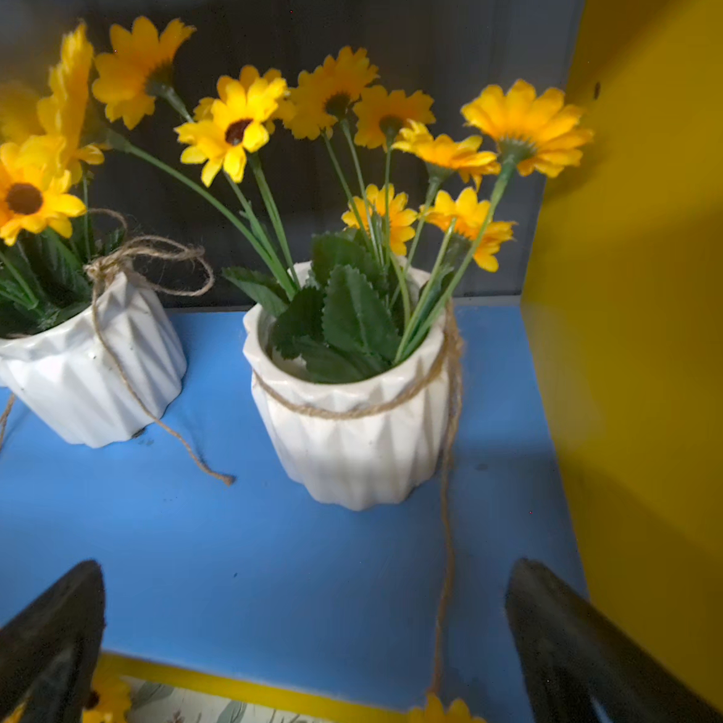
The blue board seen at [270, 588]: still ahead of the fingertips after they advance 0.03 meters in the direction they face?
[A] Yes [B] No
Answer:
A
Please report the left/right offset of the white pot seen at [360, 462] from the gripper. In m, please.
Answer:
Right by 0.018 meters
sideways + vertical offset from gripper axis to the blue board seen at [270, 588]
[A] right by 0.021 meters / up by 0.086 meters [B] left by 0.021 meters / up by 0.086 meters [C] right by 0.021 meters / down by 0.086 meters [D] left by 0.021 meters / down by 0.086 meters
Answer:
D
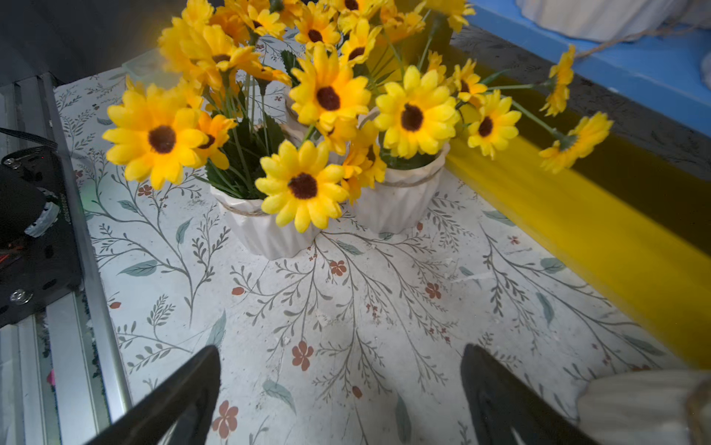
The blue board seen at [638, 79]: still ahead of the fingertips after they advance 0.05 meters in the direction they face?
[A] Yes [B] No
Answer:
A
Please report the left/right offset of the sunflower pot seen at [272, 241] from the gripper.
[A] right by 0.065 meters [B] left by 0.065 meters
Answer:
B
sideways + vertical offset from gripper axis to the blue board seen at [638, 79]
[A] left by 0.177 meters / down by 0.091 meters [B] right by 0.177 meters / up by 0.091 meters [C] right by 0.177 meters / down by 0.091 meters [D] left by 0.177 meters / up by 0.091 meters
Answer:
B
